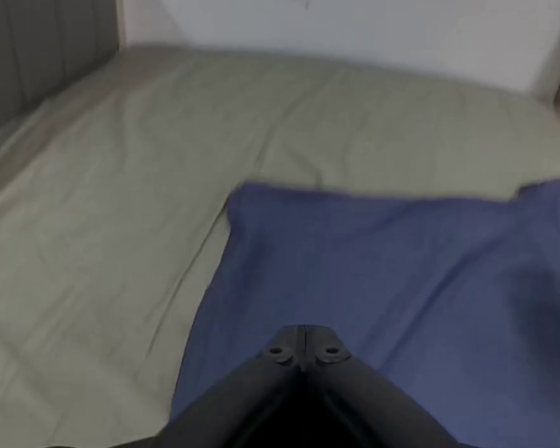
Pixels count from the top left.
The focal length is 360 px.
camera to the surface at (366, 139) distance pls
Tell me briefly. Answer: The camera is 62.1 centimeters from the surface at (366, 139).
Say which is nearer to the lens: the surface at (177, 2) or the surface at (106, 241). Tell me briefly. Answer: That would be the surface at (106, 241).
Is the surface at (247, 2) nearer the camera than the surface at (87, 27) is? Answer: no
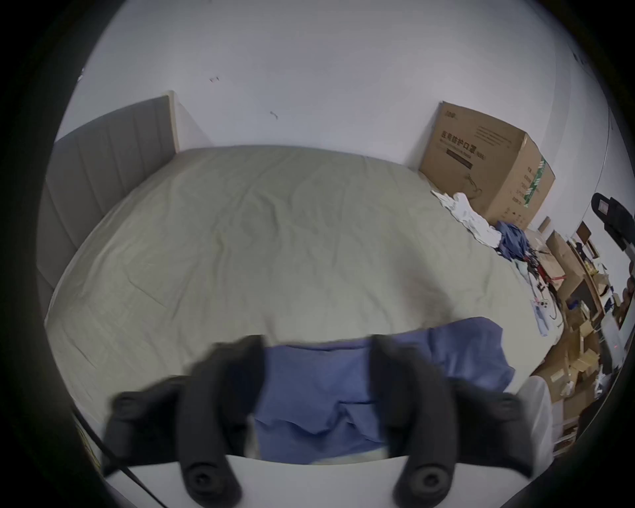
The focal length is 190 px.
camera to the surface at (277, 197) distance pls
Tell me briefly. Answer: The camera is 49.8 centimeters from the surface at (277, 197).
Is the surface at (258, 243) nearer the camera than the surface at (172, 190) is? Answer: yes
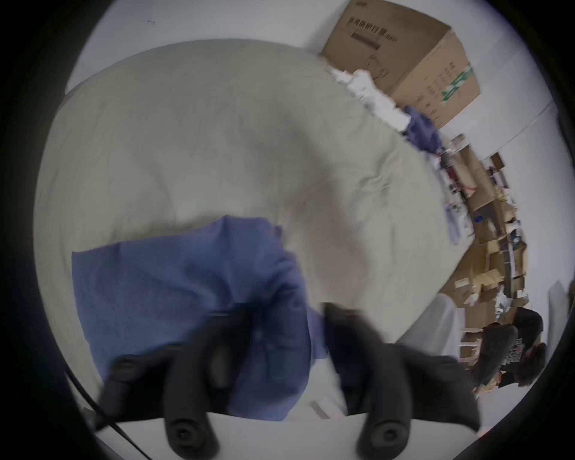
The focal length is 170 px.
camera to the surface at (386, 135) distance pls
Tell me briefly. Answer: The camera is 37.0 centimeters from the surface at (386, 135).
Is the surface at (380, 252) nearer the camera than the surface at (190, 196) is? Answer: no
